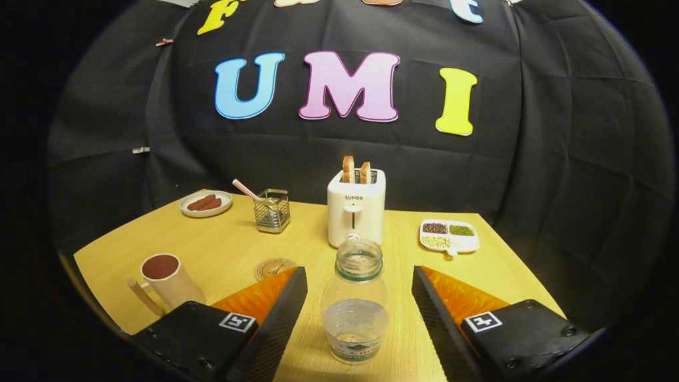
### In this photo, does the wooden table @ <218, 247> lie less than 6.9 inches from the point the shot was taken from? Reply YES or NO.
NO.

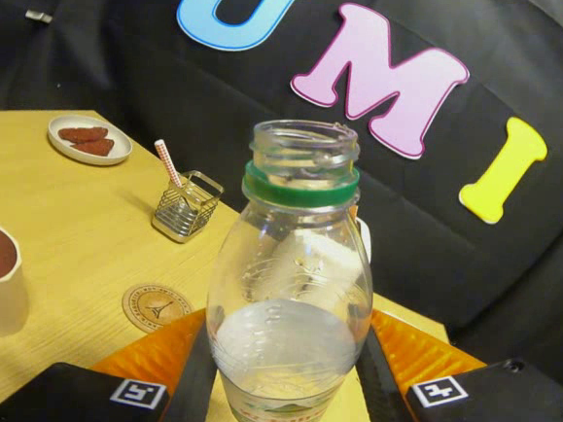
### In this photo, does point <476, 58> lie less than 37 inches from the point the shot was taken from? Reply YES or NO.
YES.

